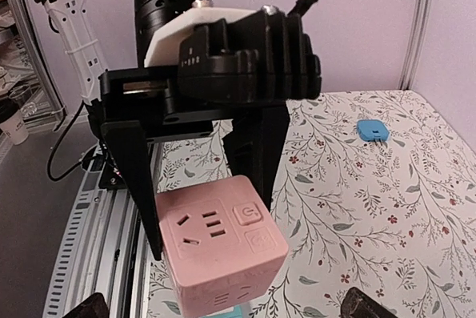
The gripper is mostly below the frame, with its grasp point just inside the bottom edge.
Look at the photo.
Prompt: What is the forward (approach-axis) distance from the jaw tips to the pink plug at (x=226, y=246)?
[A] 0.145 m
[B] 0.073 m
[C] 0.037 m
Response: C

